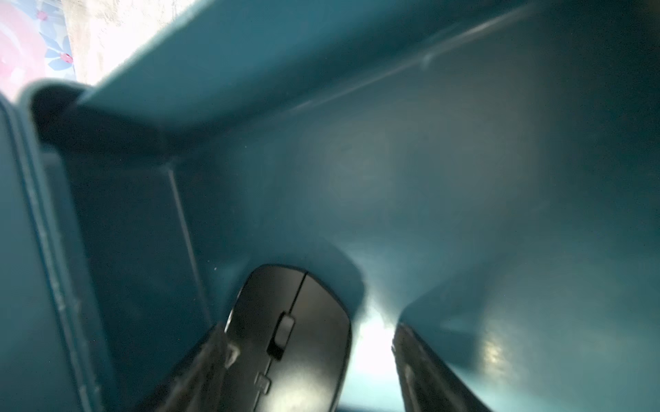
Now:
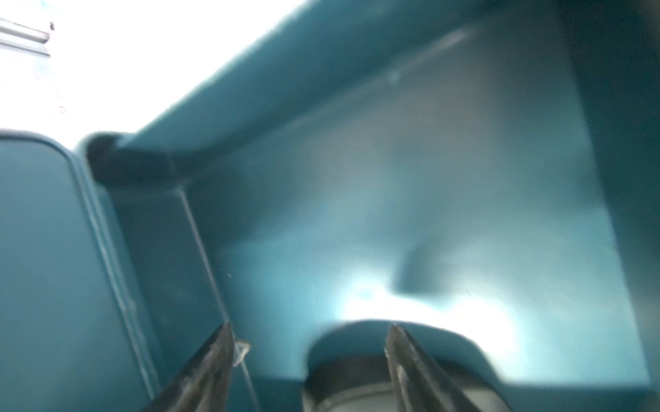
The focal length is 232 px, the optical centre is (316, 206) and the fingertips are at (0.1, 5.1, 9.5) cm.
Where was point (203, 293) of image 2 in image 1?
[184, 286]
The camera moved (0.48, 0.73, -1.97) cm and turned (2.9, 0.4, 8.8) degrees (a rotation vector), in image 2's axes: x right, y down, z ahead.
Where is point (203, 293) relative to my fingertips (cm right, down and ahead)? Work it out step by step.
Match in image 1: (184, 286)
Lens distortion: small
With the camera's turn undone = (184, 286) rotated by (-2.9, -0.4, -8.8) degrees = (194, 320)
Shift in y = 320 - 293 = 27 px
Pixels from centre = 320 - 206 = 114 px
Depth = (focal length * move down - pixels from centre * move ahead) / shift = (232 * 0.73 - 114 * (-1.97)) / 27 = (169.36 - (-224.58)) / 27 = 393.94 / 27 = 14.6 cm
Right of the camera: about -7.1 cm
Down from the camera: about 5.1 cm
Offset = (right, down, depth) - fingertips = (-7.1, 5.1, 14.6) - (0.1, 5.1, 9.5) = (-7.2, 0.0, 5.1) cm
Is that point where the fingertips would close? no
